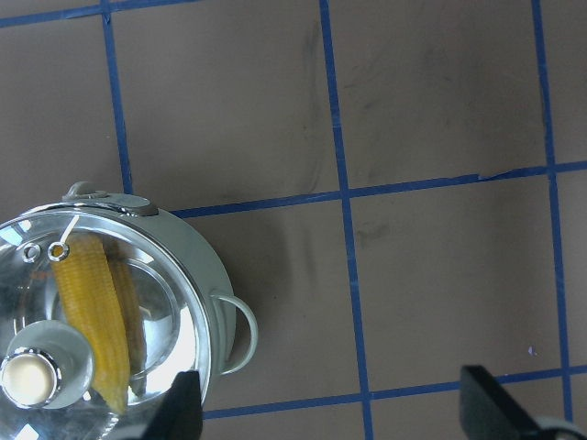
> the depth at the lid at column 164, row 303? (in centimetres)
44.3
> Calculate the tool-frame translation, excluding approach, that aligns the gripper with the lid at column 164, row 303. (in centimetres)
15.0 left and 5.5 down
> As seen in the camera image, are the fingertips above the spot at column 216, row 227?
no
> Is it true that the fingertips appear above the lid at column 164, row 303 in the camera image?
no
